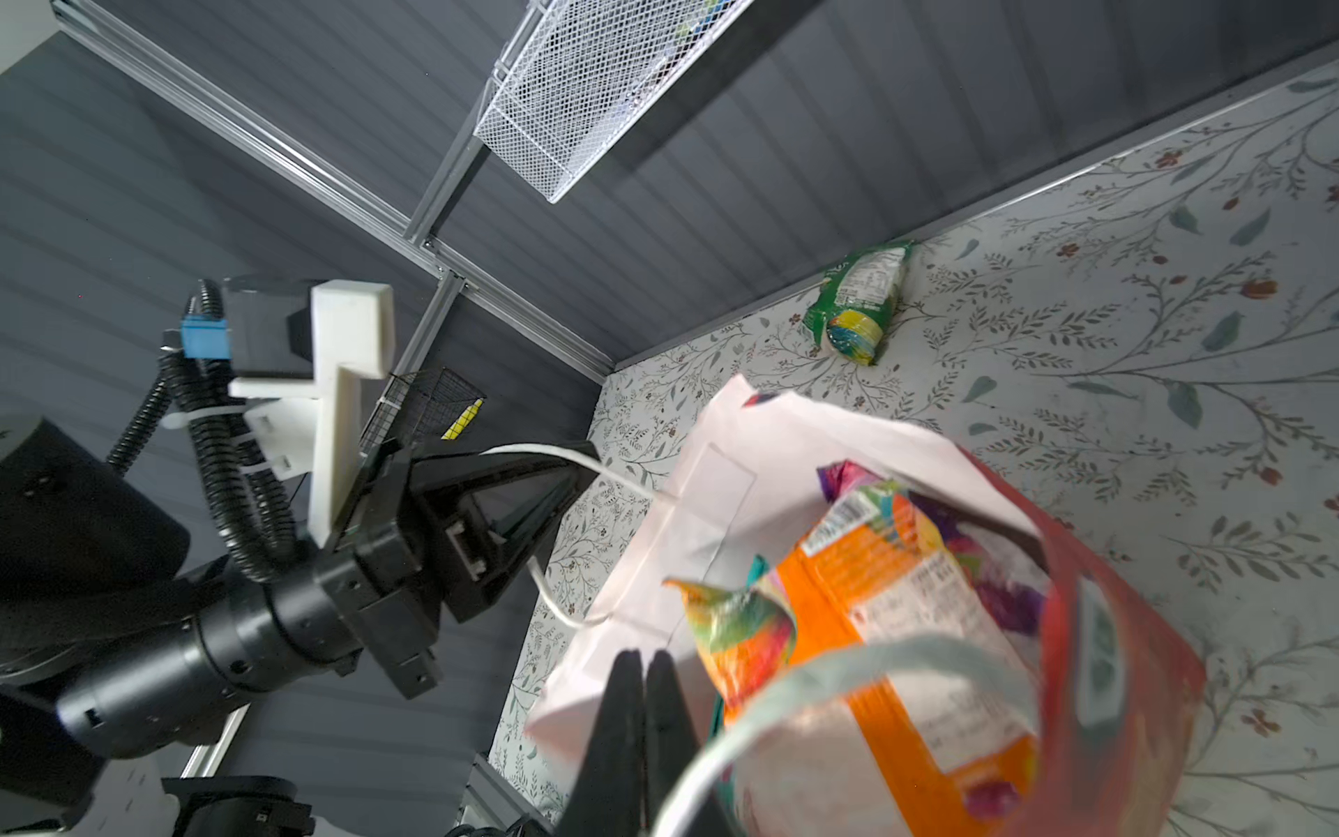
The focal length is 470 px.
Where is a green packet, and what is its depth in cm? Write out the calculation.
Position in the image: (848, 318)
Endpoints: (824, 278), (894, 306)
Size in the image = sqrt((894 - 824)**2 + (306 - 278)**2) = 75 px
Physical size ~ 9.2 cm
Distance = focal length * physical size / size in the image = 470 * 9.2 / 75 = 57.7 cm
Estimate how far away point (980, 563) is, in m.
0.172
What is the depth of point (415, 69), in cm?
56.9
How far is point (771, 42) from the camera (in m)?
0.464
